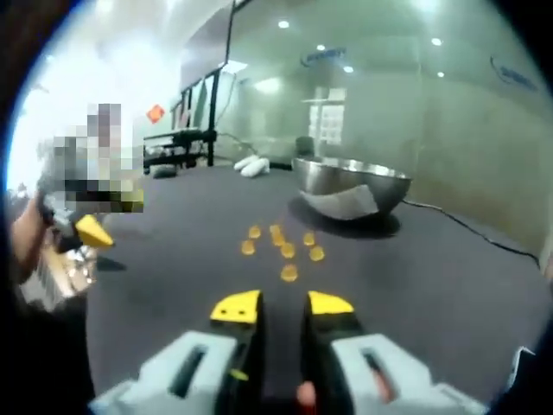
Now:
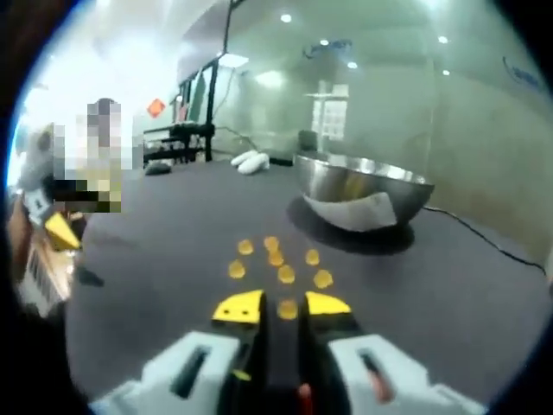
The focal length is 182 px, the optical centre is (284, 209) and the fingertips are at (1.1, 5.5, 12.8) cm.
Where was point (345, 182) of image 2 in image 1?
[337, 180]
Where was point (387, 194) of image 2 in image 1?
[367, 186]
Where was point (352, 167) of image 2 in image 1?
[342, 166]
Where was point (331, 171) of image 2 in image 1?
[324, 170]
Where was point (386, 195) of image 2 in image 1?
[367, 187]
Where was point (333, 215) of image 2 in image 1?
[326, 206]
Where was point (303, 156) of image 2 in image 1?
[300, 158]
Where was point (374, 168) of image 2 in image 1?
[362, 167]
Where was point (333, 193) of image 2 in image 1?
[326, 188]
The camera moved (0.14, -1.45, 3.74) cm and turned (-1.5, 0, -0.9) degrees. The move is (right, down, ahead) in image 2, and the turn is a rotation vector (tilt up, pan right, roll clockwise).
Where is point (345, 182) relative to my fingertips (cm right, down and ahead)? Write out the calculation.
Same point in image 1: (337, 180)
Lens distortion: small
Without the rotation = (337, 180) rotated by (1.5, 0, 0.9) degrees = (338, 176)
Parallax in x = 338 - 345 = -7 px, too small to triangulate
Estimated depth: about 15.7 cm
Right of the camera: about 5.5 cm
Down from the camera: about -2.4 cm
Offset = (right, down, depth) - fingertips = (5.5, -2.4, 15.7) - (1.1, 5.5, 12.8) = (4.4, -7.9, 2.9) cm
Between the fingers? no
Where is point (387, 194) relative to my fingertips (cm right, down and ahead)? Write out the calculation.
Same point in image 1: (367, 186)
Lens distortion: too large to triangulate
Estimated depth: about 14.3 cm
Right of the camera: about 9.2 cm
Down from the camera: about -1.3 cm
Offset = (right, down, depth) - fingertips = (9.2, -1.3, 14.3) - (1.1, 5.5, 12.8) = (8.1, -6.8, 1.5) cm
Between the fingers? no
